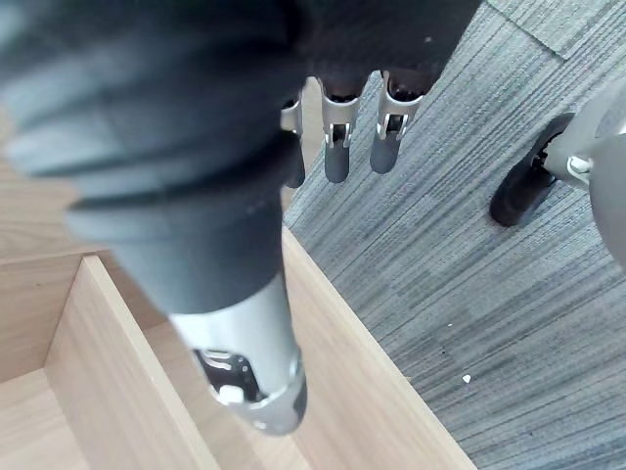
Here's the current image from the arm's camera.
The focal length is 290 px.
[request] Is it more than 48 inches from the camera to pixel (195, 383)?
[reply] no
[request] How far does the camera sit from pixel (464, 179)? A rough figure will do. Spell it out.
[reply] twenty-two inches
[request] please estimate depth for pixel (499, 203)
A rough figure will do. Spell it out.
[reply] twenty inches
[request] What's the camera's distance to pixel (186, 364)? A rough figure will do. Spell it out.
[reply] twenty-eight inches
